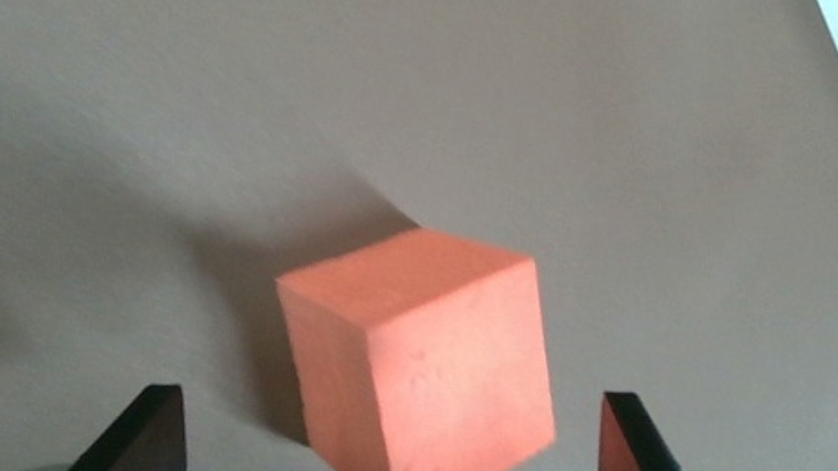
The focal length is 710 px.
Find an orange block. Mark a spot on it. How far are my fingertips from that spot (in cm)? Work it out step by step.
Where the fingertips would meet: pixel (394, 443), depth ≈ 16.4 cm
Orange block: pixel (415, 331), depth ≈ 18.1 cm
Forward = object depth - fingertip depth = 18.1 - 16.4 = 1.7 cm
Right of the fingertips ≈ 0.4 cm
Down from the fingertips ≈ -2.3 cm
Distance = √(forward² + right² + down²) = √(1.7² + 0.4² + (-2.3)²) = 2.9 cm
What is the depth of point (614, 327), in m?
0.315
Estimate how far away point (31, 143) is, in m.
0.179
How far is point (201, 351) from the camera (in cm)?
20.8
